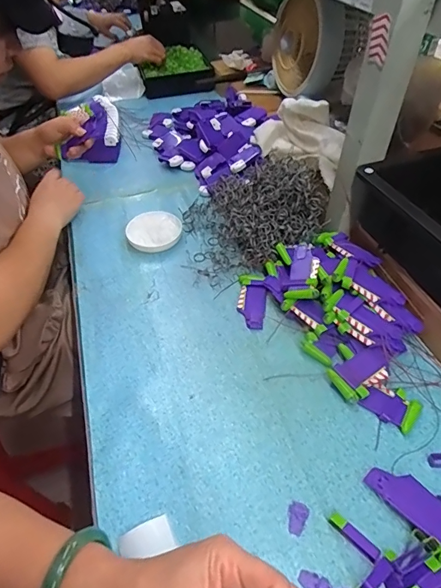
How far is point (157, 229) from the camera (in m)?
0.672
